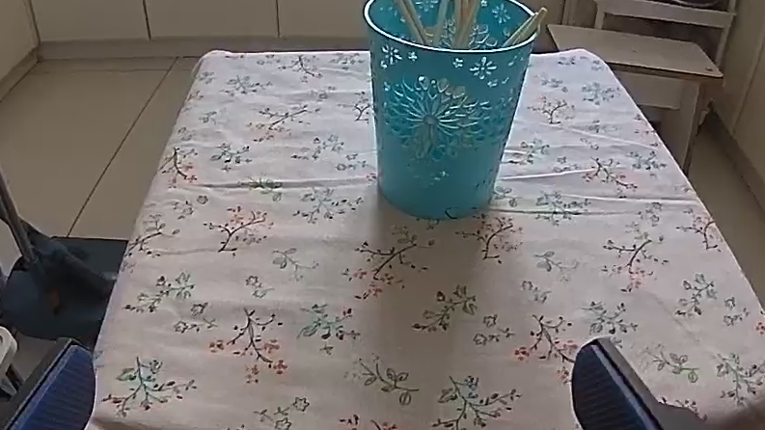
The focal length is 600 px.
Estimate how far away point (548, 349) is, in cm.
37.4
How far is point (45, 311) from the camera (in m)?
0.863
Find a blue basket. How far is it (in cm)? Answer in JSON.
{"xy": [443, 114], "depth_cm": 41.3}
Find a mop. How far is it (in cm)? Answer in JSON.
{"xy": [57, 288], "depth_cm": 86.3}
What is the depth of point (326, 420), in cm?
33.5
